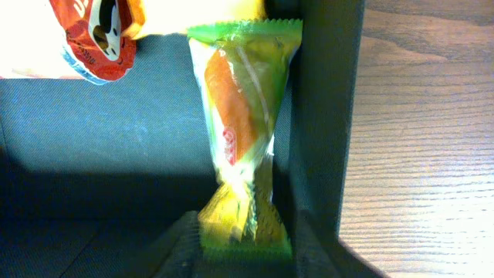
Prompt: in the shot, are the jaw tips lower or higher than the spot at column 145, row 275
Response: The jaw tips are higher in the shot.

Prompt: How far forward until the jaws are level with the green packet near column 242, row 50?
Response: The green packet near column 242, row 50 is 5.5 cm ahead.

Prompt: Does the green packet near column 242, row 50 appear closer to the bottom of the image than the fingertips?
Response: No.

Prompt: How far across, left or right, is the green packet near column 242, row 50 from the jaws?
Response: 0.1 cm to the left, approximately.

